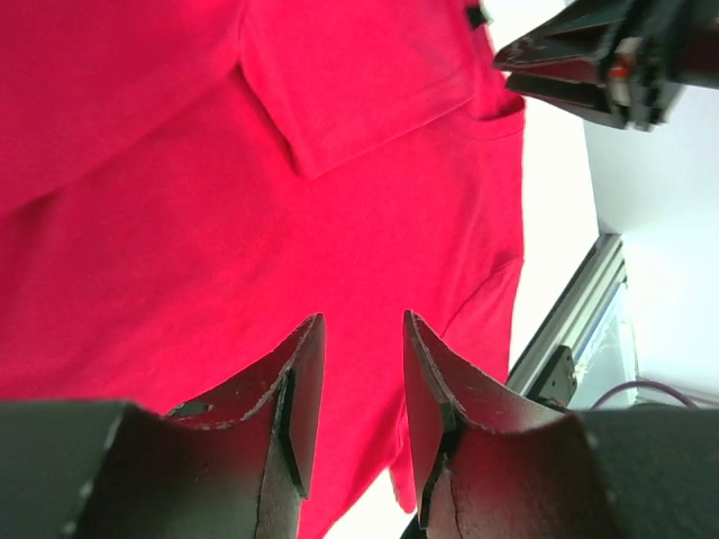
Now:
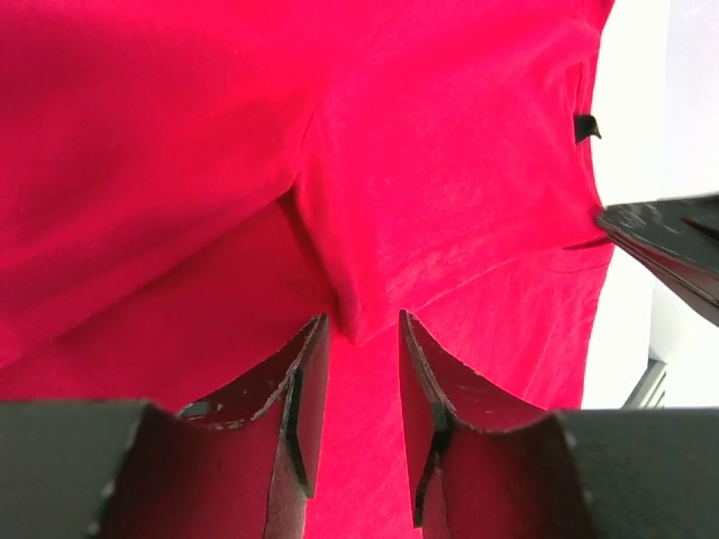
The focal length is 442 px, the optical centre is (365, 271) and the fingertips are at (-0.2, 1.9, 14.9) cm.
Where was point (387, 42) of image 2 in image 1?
out of view
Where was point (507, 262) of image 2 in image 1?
[425, 124]
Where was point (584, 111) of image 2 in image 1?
[473, 4]
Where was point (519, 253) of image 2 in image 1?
[434, 116]
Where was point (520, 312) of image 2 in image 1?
[448, 171]
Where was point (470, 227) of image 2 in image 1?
[386, 96]
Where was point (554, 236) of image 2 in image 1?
[463, 104]
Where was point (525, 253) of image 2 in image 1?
[439, 117]
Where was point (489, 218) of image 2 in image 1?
[401, 89]
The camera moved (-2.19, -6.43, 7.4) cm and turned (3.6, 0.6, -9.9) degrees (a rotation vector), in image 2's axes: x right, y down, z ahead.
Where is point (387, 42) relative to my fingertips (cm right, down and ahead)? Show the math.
In image 1: out of view, so can't triangulate
Depth ≈ 14.8 cm
Right of the camera = (x - centre x) × depth / focal length = (387 - 365) × 14.8 / 442 = 0.7 cm
Down from the camera = (y - centre y) × depth / focal length = (42 - 271) × 14.8 / 442 = -7.7 cm
Offset = (right, down, depth) - fingertips = (0.7, -7.7, 14.8) - (-0.2, 1.9, 14.9) = (0.9, -9.6, -0.1) cm
Between the fingers? no
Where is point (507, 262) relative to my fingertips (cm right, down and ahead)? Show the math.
In image 1: (425, 124)
Lens distortion: small
Without the rotation = (425, 124) rotated by (-3.6, -0.6, 9.9) degrees = (441, 166)
Disparity in y = 166 - 262 = -96 px
Pixels from centre = 166 - 271 = -105 px
Depth = (focal length × move down - pixels from centre × move ahead) / disparity = (442 × (-6.43) - (-105) × 7.4) / (-96) = (-2842.06 - (-777)) / (-96) = -2065.06 / (-96) = 21.5 cm
Right of the camera = (x - centre x) × depth / focal length = (507 - 365) × 21.5 / 442 = 6.9 cm
Down from the camera = (y - centre y) × depth / focal length = (262 - 271) × 21.5 / 442 = -0.4 cm
Offset = (right, down, depth) - fingertips = (6.9, -0.4, 21.5) - (-0.2, 1.9, 14.9) = (7.1, -2.3, 6.6) cm
Between the fingers? no
